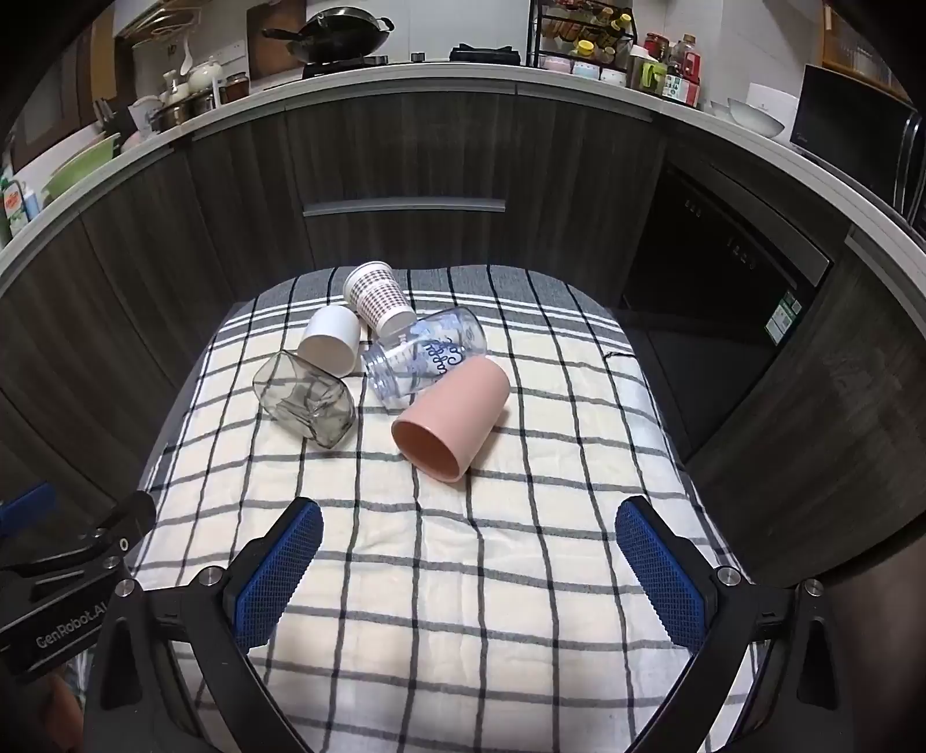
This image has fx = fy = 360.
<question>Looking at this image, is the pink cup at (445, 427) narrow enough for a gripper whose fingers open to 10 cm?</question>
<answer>yes</answer>
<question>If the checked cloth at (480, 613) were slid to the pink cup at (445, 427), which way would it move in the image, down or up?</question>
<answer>up</answer>
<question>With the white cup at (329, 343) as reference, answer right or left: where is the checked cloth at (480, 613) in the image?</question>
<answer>right</answer>
